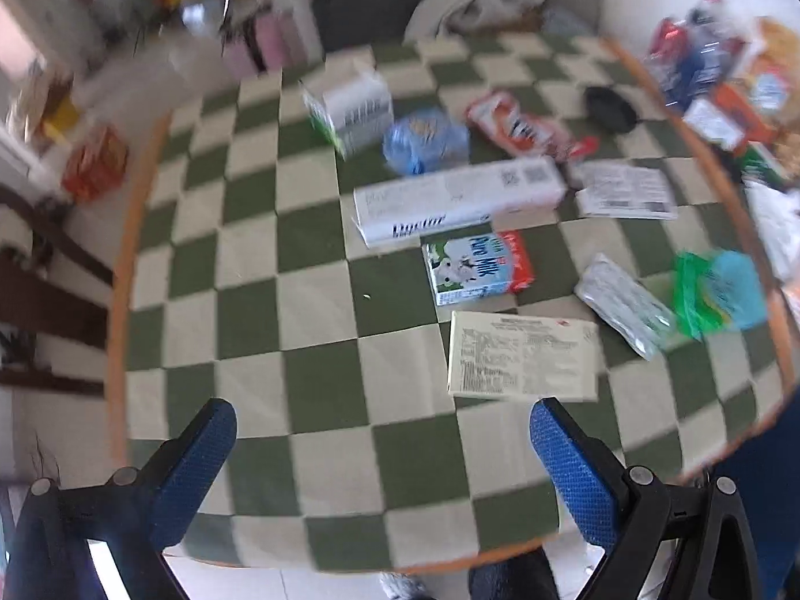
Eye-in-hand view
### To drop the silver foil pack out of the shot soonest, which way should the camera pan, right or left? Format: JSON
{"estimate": "left"}

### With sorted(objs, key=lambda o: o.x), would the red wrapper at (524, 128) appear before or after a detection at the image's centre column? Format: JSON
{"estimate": "after"}

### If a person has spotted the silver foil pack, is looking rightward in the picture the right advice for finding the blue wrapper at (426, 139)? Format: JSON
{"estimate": "no"}

